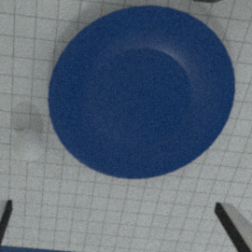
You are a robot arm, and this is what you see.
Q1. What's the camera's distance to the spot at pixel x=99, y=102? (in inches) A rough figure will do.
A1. 14 inches

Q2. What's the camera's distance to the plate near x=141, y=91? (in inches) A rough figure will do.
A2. 14 inches

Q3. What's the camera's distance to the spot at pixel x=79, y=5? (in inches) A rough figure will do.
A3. 12 inches

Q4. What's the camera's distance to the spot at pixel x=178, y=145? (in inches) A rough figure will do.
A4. 15 inches

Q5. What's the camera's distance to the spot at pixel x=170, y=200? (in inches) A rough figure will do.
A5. 17 inches

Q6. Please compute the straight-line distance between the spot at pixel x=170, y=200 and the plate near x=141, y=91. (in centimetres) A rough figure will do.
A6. 18 centimetres

